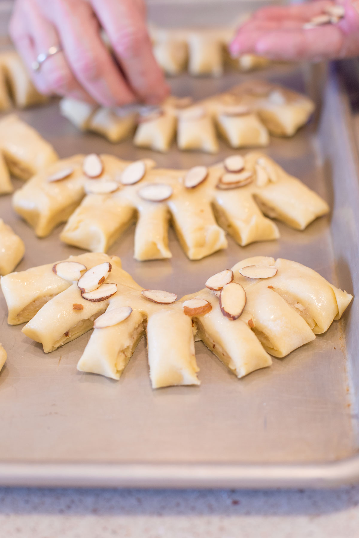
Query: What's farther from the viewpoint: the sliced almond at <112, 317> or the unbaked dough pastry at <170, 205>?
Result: the unbaked dough pastry
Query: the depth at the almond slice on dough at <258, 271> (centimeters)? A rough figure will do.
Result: about 35 cm
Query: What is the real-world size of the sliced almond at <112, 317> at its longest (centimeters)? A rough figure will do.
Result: about 2 cm
